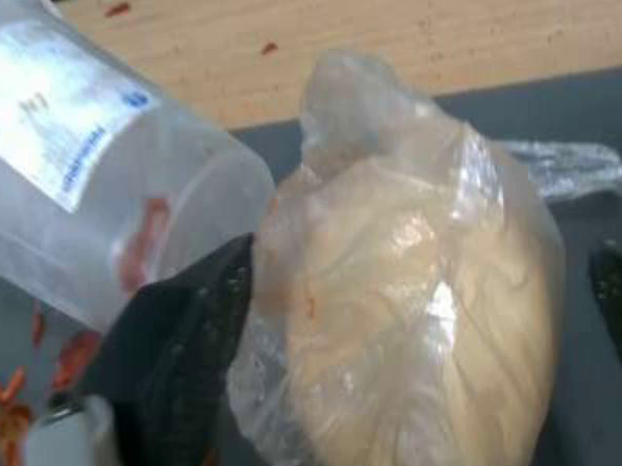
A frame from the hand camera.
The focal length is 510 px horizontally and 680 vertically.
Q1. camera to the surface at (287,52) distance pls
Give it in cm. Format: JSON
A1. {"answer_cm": 27.8}

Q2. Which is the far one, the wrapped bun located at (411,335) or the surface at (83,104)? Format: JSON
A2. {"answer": "surface at (83,104)"}

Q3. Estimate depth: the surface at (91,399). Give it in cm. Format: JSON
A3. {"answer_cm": 9.0}

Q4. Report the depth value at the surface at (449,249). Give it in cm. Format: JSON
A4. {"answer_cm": 11.2}

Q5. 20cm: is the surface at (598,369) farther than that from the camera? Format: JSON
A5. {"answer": false}

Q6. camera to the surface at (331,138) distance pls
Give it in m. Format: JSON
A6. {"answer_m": 0.140}

